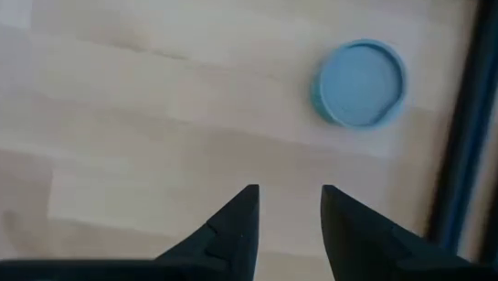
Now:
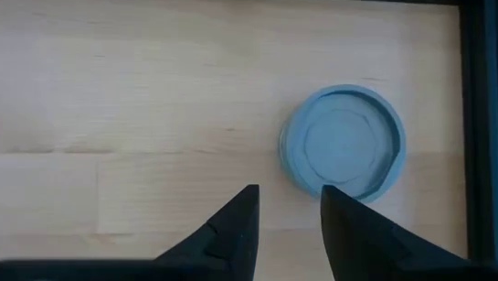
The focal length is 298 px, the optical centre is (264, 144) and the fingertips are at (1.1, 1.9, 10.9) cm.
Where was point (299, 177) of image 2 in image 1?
[322, 104]
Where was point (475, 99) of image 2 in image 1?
[471, 74]
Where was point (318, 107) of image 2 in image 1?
[347, 54]
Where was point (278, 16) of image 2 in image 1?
out of view
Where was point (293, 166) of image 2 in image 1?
[319, 96]
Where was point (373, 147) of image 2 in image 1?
[382, 92]
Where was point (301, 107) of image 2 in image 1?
[334, 53]
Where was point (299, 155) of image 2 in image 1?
[326, 86]
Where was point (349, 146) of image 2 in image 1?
[364, 87]
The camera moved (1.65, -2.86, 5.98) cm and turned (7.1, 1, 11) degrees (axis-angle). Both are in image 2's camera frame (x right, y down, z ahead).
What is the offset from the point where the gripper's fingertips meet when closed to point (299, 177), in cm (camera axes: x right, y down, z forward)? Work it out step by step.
In image 1: (322, 104)
Lens distortion: small
With the camera's turn undone = (322, 104) rotated by (-7.1, -1, -11) degrees = (311, 131)
Shift in y = 131 − 177 = -46 px
Pixels from centre = 131 − 144 = -13 px
Depth = (focal length × move down − pixels from centre × move ahead) ÷ shift = (298 × (-2.86) − (-13) × 5.98) ÷ (-46) = (-852.28 − (-77.74)) ÷ (-46) = -774.54 ÷ (-46) = 16.8 cm
Right of the camera = (x − centre x) × depth ÷ focal length = (299 − 264) × 16.8 ÷ 298 = 2.0 cm
Down from the camera = (y − centre y) × depth ÷ focal length = (177 − 144) × 16.8 ÷ 298 = 1.9 cm
From the fingertips = (right, down, depth) − fingertips = (2.0, 1.9, 16.8) − (1.1, 1.9, 10.9) = (0.9, 0.0, 5.9) cm
Is that point where the fingertips would close? no
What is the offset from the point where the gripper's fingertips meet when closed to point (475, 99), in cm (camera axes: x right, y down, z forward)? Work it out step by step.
In image 1: (471, 74)
Lens distortion: small
With the camera's turn undone = (471, 74) rotated by (-7.1, -1, -11) degrees = (445, 77)
Shift in x = 445 − 475 = -30 px
Pixels from centre = 445 − 264 = 181 px
Depth = (focal length × move right − pixels from centre × move ahead) ÷ shift = (298 × 1.65 − 181 × 5.98) ÷ (-30) = (491.7 − 1082.38) ÷ (-30) = -590.68 ÷ (-30) = 19.7 cm
Right of the camera ≈ 14.2 cm
Down from the camera ≈ -3.0 cm
From the fingertips = (right, down, depth) − fingertips = (14.2, -3.0, 19.7) − (1.1, 1.9, 10.9) = (13.1, -4.9, 8.8) cm
Is that point where the fingertips would close? no
